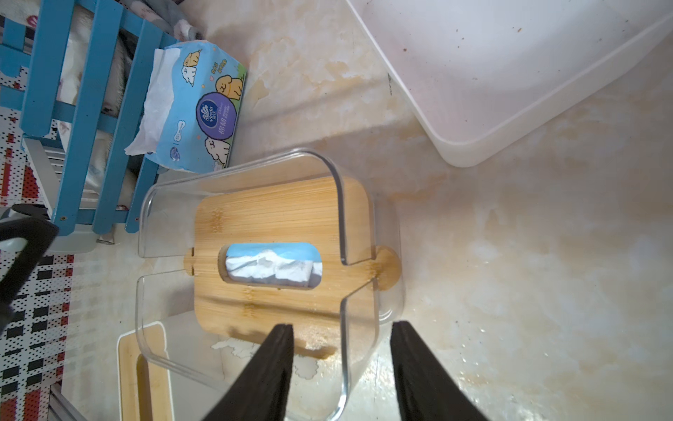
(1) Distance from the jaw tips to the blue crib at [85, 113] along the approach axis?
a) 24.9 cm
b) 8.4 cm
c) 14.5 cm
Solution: a)
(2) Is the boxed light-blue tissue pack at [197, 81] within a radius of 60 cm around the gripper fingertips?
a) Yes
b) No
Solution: a)
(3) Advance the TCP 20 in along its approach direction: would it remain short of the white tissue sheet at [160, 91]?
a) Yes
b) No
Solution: b)
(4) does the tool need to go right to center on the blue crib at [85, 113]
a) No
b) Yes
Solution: a)
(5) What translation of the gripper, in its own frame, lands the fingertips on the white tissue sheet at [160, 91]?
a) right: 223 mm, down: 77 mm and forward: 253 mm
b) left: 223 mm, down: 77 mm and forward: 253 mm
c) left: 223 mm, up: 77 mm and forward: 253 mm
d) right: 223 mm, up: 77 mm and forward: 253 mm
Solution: c)
